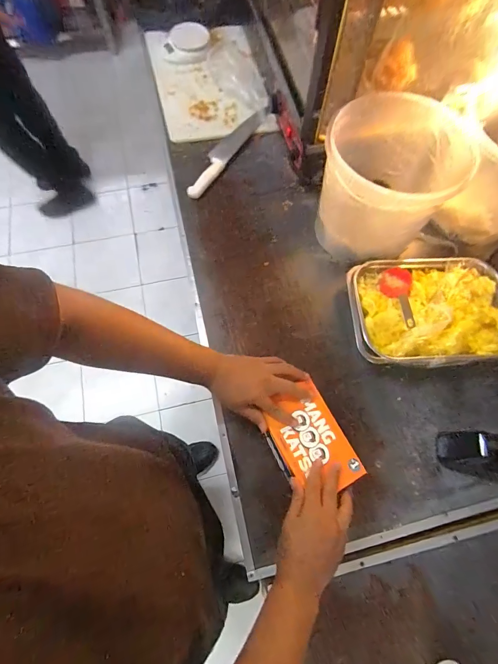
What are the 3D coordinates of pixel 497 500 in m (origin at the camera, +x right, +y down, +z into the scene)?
(0.418, 0.283, 0.559)

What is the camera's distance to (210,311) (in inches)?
26.52

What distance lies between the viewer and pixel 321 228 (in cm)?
72.5

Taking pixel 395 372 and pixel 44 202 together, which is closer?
pixel 395 372

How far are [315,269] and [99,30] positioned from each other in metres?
2.208

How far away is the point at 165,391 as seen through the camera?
138.9 centimetres

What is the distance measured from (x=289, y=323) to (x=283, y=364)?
0.480 ft

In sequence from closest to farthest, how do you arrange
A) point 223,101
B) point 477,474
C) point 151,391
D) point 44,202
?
point 477,474
point 223,101
point 151,391
point 44,202

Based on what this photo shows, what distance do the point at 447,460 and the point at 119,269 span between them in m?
1.542

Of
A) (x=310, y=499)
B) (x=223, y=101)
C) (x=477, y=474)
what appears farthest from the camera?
(x=223, y=101)

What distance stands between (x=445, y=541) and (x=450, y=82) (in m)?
0.809

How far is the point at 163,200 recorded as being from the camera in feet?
5.636

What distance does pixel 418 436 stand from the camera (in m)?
0.593

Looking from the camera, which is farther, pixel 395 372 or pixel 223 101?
pixel 223 101

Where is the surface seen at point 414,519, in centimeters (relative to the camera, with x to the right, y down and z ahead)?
(27.1, 30.6, 54.4)

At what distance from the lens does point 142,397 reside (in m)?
1.376

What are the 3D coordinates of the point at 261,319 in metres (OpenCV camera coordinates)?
(0.026, -0.026, 0.684)

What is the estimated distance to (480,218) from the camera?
686 mm

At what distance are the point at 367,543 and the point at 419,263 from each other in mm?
517

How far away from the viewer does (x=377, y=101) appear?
22.67 inches

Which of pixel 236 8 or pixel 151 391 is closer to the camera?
pixel 236 8

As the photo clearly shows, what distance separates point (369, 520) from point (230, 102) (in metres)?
0.990

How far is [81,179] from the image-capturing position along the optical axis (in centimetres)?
175.9
